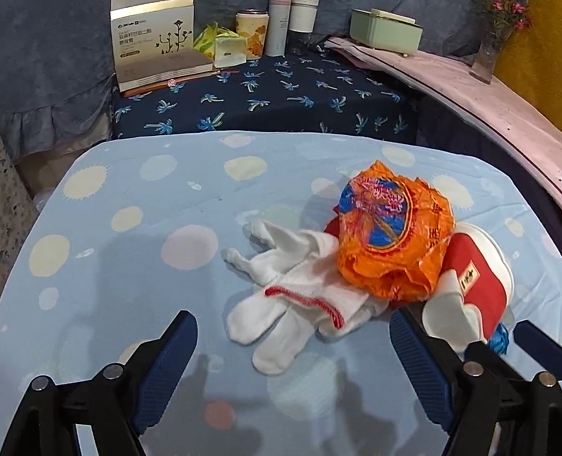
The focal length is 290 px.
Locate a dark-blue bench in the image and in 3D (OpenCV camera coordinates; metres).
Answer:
(267, 102), at (-0.026, -0.231, 0.494)

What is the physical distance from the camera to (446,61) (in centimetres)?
81.3

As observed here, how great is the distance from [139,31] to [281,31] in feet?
1.28

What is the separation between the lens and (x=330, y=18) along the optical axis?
717 millimetres

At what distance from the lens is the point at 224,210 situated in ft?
0.85

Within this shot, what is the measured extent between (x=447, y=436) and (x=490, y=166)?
0.44 meters

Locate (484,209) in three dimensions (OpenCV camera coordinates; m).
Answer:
(0.260, -0.025, 0.301)

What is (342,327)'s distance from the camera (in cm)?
15.7

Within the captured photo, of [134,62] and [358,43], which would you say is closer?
[134,62]

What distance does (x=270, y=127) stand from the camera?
48.6cm

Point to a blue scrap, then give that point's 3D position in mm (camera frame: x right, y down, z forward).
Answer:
(499, 343), at (167, 88, 160)

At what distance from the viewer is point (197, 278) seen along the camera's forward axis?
21.2 centimetres

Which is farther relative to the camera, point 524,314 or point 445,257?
point 524,314

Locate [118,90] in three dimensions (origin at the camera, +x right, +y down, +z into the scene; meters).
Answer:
(-0.335, -0.283, 0.474)

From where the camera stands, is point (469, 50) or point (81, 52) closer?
point (81, 52)

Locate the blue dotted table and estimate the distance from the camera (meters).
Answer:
(113,265), 0.213 meters

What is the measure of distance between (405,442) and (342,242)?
5.64 inches

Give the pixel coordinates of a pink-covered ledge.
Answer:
(548, 139)

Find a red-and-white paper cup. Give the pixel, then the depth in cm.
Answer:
[473, 289], 17.1 cm

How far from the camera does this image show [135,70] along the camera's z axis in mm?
499

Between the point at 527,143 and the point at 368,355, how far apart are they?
21.05 inches

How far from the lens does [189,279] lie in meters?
0.21

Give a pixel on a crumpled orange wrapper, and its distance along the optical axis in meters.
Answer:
(394, 233), 0.198 meters
